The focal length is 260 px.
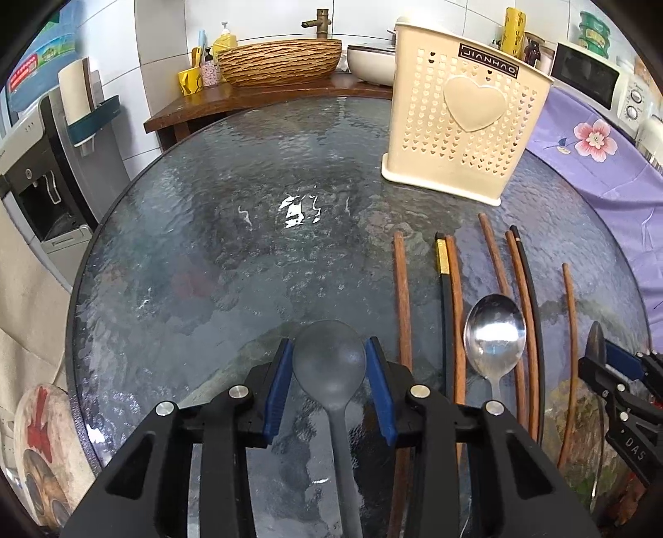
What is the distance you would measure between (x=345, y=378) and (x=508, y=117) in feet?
0.779

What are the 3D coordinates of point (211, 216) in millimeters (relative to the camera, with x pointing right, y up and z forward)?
(-103, 54, 199)

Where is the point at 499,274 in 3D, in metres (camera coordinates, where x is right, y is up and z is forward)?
(0.127, 0.003, 0.160)

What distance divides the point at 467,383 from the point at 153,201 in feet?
1.055

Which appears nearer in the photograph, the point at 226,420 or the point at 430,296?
the point at 226,420

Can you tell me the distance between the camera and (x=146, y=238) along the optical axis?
184mm

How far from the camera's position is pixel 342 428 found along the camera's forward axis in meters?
0.102

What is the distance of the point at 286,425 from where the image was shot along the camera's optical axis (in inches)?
4.24

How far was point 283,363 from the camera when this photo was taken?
0.323 feet

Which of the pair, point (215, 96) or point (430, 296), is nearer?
point (430, 296)

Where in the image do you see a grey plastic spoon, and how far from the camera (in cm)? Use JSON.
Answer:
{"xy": [332, 364], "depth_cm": 11.8}

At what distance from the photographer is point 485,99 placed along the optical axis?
0.138 meters

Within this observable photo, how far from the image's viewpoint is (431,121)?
0.176m

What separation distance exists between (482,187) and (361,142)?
6.42 inches

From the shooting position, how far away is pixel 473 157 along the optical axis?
0.627 ft

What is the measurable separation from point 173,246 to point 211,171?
11.8 cm

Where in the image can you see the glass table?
[187, 248]

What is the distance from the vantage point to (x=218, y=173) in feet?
0.802

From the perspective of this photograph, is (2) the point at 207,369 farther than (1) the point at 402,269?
No
